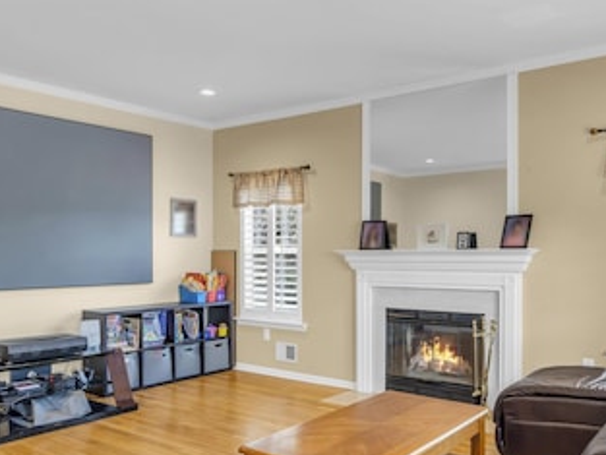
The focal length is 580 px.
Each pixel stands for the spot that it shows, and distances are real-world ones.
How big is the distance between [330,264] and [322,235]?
0.96 ft

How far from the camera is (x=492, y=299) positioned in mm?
4364

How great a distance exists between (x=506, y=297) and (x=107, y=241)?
361 centimetres

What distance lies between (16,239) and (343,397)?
2991 mm

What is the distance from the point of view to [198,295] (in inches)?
238

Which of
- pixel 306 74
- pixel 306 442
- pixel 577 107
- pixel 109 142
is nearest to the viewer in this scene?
pixel 306 442

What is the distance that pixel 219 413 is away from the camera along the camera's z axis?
4584 mm

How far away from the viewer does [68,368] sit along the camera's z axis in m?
5.29

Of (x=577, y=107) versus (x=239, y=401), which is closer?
(x=577, y=107)

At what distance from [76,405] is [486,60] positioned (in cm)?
402

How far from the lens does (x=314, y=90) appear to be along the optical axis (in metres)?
5.17

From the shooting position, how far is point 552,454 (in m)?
3.09

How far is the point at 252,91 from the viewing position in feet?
17.3

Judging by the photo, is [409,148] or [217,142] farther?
[217,142]

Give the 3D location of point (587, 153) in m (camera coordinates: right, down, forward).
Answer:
(2.02, -0.52, 3.97)

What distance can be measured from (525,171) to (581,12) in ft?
4.01

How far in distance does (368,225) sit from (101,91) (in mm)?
2612

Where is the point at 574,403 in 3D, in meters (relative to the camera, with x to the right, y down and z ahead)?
(1.49, 0.97, 3.02)

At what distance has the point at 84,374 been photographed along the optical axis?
5.25 m

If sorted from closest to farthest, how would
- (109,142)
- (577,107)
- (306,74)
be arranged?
(577,107), (306,74), (109,142)

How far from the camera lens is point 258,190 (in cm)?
604

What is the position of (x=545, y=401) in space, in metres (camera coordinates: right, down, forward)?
(1.37, 0.99, 3.12)

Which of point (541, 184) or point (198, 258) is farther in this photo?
point (198, 258)
